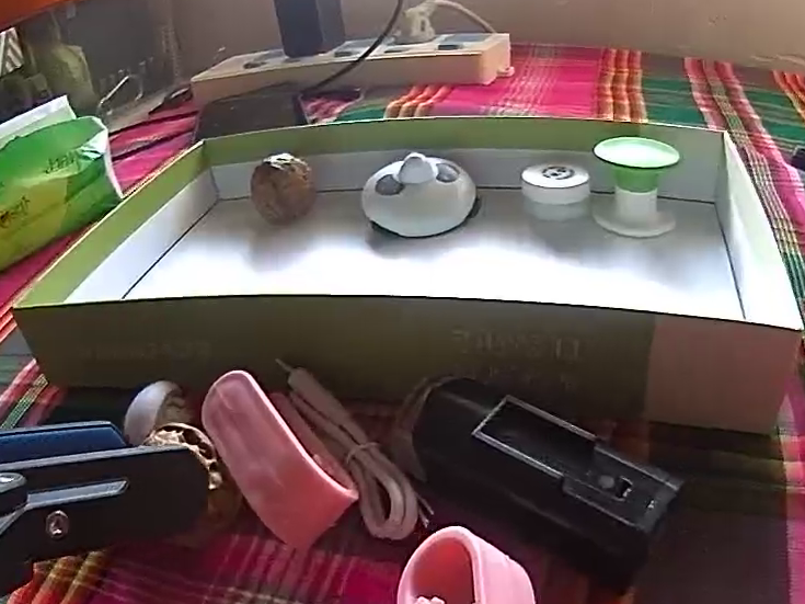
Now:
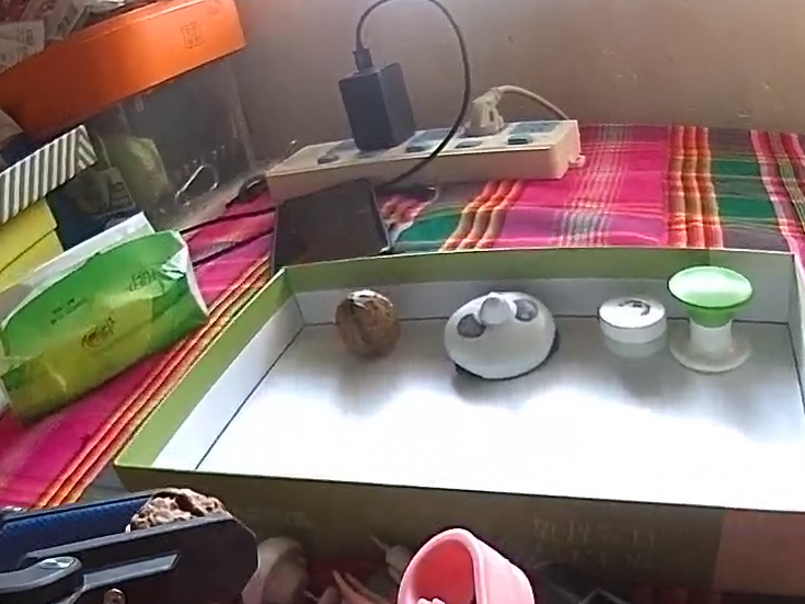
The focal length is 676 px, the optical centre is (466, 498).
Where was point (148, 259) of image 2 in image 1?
[67, 143]
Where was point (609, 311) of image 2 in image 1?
[532, 175]
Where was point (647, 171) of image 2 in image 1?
[577, 82]
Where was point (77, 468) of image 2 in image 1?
out of view
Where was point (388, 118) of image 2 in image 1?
[319, 26]
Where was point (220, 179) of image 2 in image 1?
[145, 90]
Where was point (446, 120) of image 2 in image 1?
[376, 28]
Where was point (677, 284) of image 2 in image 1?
[603, 149]
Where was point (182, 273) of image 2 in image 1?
[100, 154]
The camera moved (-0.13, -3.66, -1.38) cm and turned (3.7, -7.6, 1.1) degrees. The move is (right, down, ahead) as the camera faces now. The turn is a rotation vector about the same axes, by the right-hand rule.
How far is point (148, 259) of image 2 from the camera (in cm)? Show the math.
In image 1: (67, 143)
Lens distortion: too large to triangulate
Estimated depth ~ 35.0 cm
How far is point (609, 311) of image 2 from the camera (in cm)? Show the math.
In image 1: (532, 175)
Lens distortion: too large to triangulate
Estimated depth ~ 25.5 cm
